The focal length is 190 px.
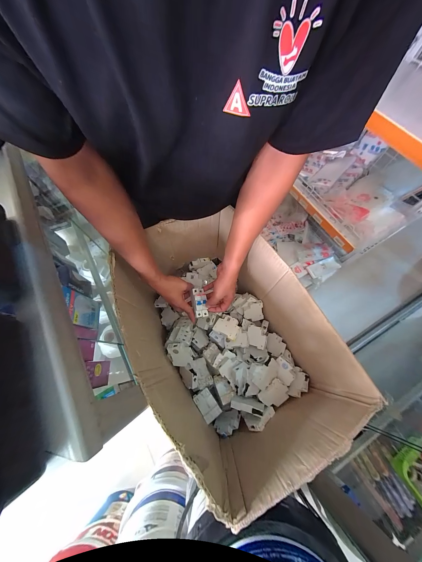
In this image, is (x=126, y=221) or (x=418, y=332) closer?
(x=126, y=221)

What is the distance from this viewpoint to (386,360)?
3.433 feet

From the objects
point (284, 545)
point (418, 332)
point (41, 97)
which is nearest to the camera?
point (41, 97)

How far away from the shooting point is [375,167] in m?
0.909

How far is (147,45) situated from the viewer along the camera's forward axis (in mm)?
150

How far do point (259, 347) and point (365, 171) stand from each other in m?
1.002

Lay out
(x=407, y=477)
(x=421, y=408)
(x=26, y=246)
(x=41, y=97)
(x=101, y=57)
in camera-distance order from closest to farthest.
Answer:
(x=101, y=57)
(x=41, y=97)
(x=26, y=246)
(x=407, y=477)
(x=421, y=408)

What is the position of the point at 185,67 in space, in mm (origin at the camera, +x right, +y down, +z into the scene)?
(-23, -190, 169)

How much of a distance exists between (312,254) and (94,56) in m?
1.352

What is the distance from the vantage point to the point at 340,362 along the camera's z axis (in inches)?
15.66

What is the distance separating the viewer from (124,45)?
0.486ft

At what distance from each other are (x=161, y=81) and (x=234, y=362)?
601 millimetres

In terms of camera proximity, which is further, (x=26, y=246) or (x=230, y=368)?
(x=230, y=368)

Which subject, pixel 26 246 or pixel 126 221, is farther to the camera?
pixel 126 221

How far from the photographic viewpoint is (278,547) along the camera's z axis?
257 millimetres

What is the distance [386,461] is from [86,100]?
119.9cm

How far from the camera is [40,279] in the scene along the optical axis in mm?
220

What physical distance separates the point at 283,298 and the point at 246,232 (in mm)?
215

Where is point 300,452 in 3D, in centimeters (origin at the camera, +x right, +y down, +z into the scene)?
(15.7, 30.2, 33.5)

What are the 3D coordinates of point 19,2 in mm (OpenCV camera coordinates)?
(-128, -187, 128)

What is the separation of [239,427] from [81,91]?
0.737 m

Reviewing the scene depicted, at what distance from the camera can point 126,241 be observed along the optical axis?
0.377 m

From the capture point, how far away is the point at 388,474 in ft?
2.159
